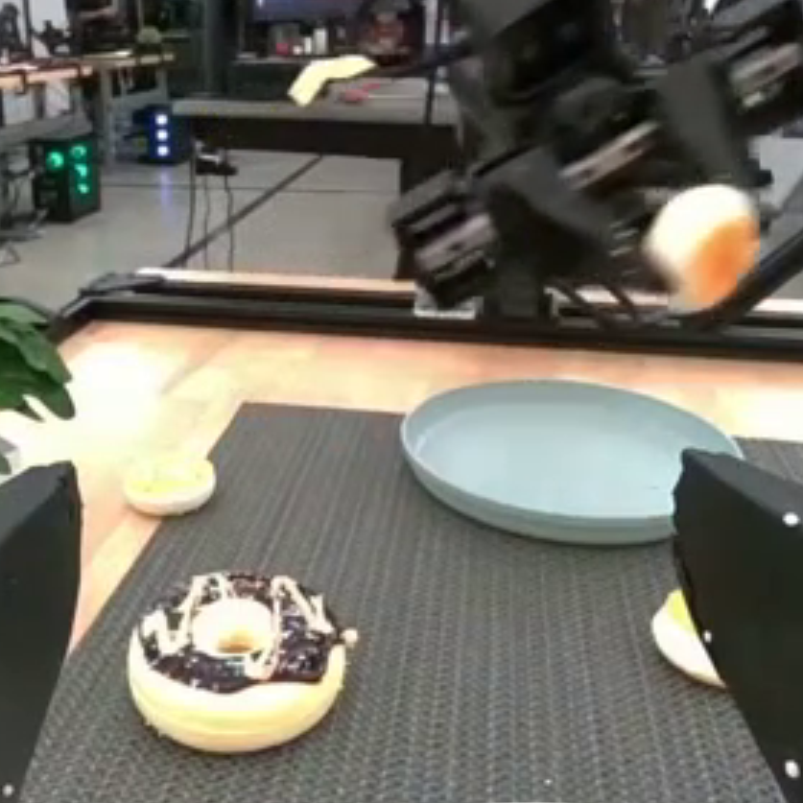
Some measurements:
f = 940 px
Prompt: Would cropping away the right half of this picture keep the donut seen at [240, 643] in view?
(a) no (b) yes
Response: b

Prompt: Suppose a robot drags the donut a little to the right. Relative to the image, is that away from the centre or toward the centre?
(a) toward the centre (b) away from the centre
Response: a

